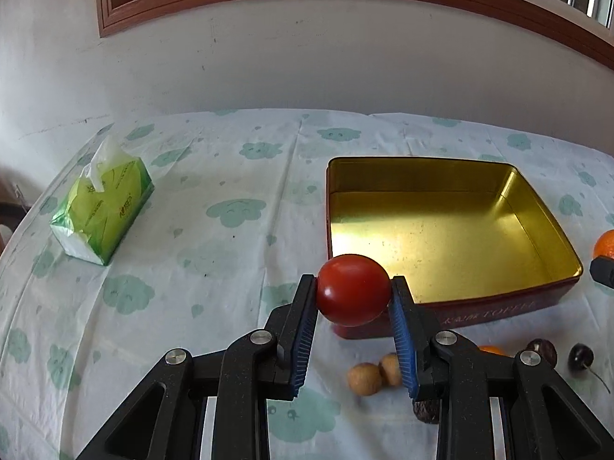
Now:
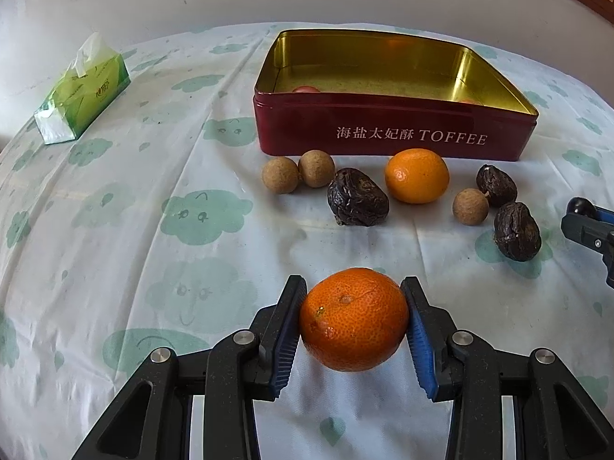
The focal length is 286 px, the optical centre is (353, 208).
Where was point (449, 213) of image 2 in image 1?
hidden
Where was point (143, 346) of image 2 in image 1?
out of view
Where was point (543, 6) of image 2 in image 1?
[571, 74]
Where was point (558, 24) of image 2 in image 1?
[584, 92]
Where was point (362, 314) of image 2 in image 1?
out of view
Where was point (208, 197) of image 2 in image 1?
hidden
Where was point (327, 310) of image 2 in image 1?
out of view
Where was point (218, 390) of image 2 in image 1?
on the gripper
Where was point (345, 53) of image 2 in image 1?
[397, 182]
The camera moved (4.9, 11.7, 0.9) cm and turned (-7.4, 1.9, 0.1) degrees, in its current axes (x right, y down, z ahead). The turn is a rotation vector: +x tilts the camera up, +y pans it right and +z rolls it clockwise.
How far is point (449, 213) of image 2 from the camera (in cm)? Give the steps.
In image 1: hidden, so can't triangulate
Depth by eye ≈ 18.6 cm
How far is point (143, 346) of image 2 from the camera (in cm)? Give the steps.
In image 1: out of view, so can't triangulate
Depth by eye ≈ 10.8 cm
